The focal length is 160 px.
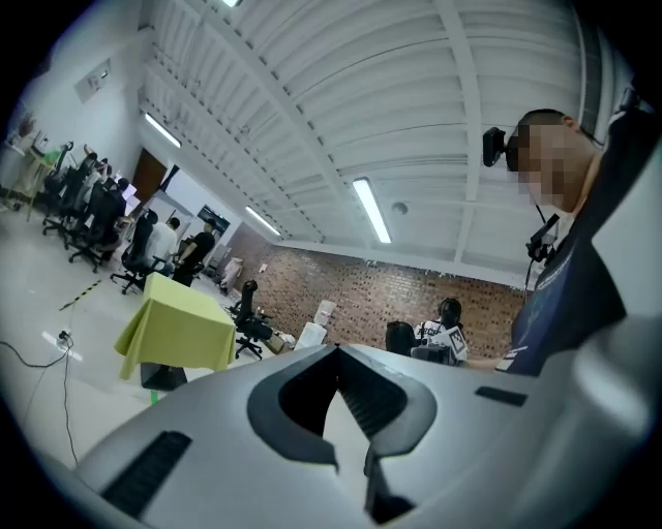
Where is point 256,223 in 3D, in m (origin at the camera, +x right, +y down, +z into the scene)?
(-2.483, -1.334, 4.612)

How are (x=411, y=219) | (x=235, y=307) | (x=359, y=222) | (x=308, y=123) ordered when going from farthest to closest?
(x=235, y=307), (x=359, y=222), (x=411, y=219), (x=308, y=123)

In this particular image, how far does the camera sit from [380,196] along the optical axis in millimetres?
2193

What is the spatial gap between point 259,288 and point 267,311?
3.256 feet

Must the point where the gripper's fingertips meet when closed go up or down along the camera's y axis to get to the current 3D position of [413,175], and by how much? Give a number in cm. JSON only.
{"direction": "up", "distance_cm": 115.4}

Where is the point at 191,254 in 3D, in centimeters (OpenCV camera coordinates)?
(-222.5, -16.7, 195.6)

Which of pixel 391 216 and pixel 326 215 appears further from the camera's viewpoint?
pixel 326 215

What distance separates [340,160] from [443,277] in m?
2.406

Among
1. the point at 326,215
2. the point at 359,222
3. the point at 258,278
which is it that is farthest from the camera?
the point at 258,278

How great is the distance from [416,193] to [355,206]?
103.1cm

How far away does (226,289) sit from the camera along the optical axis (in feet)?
16.250

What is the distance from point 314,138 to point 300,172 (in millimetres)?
790

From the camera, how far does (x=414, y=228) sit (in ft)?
8.030

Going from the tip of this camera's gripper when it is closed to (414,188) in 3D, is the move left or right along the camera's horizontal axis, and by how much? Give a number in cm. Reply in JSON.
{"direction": "right", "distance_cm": 104.4}

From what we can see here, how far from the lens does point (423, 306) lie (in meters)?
2.249

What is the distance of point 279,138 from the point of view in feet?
6.039

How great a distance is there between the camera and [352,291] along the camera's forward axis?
3007 mm

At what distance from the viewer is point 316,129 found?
1.564 m

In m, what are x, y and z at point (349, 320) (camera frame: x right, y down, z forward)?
(0.280, 1.017, 2.750)

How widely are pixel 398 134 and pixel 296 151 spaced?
1454mm

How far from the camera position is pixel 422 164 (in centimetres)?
145.5

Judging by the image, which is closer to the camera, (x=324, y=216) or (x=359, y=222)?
(x=359, y=222)

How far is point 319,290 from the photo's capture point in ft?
11.218

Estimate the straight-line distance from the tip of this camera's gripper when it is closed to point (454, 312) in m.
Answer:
1.354

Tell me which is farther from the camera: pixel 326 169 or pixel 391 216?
pixel 391 216

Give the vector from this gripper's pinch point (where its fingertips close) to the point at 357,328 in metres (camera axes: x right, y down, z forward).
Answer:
(0.405, 1.047, 2.493)

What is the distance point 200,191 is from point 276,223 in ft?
19.655
